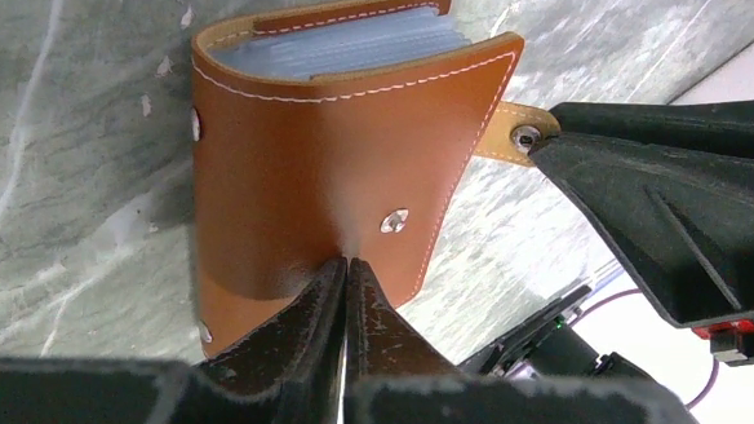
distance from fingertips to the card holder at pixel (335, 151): 0.05 m
